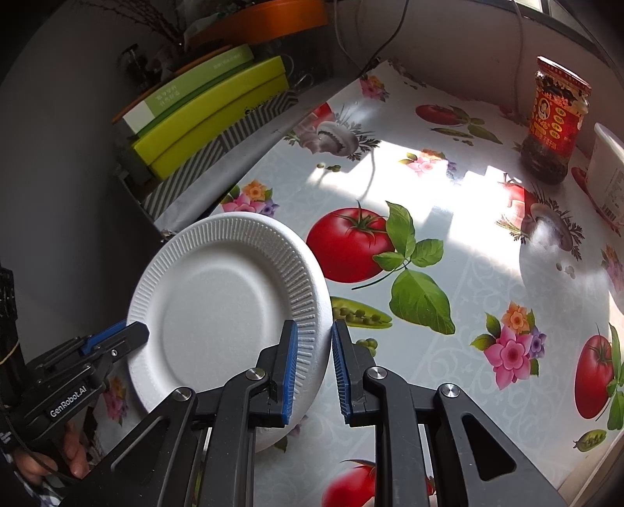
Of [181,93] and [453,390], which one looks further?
[181,93]

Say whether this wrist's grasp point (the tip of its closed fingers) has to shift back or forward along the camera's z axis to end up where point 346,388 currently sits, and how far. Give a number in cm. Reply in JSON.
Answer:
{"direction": "back", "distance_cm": 5.5}

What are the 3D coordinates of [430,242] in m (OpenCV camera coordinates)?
(0.088, -0.017, 0.161)

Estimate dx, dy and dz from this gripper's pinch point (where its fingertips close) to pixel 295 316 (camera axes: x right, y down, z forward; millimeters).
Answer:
(-10, -7, 4)

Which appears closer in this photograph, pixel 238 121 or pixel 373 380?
pixel 373 380

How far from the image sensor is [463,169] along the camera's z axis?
0.19 m

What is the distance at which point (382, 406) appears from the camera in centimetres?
6.4

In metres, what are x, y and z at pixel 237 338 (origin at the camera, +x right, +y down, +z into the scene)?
(-0.046, 0.046, 0.142)

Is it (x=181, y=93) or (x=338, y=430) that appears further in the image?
(x=181, y=93)

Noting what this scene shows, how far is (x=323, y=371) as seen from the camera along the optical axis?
11.5 centimetres

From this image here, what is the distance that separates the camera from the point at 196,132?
27.3cm

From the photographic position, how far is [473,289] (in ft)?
0.44

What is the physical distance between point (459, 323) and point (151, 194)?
1.199 feet

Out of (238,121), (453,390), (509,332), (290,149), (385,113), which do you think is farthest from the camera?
(238,121)

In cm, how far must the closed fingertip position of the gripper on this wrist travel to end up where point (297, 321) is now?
1.1

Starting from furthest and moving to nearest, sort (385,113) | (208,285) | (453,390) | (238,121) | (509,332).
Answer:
(238,121), (385,113), (208,285), (509,332), (453,390)

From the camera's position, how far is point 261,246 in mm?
156

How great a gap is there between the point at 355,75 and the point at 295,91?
142 millimetres

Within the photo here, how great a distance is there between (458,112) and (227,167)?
0.35 m

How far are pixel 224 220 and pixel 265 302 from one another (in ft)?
0.23

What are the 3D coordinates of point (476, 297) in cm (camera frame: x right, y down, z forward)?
(11.0, 2.2, 13.1)

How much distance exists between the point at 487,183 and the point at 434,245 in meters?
0.10

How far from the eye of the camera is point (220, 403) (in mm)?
63

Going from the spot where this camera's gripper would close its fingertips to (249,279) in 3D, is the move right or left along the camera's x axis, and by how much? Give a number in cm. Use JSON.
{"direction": "left", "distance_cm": 4.3}

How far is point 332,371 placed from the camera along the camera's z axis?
0.14 metres

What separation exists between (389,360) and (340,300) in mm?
51

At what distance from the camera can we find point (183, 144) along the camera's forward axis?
0.27m
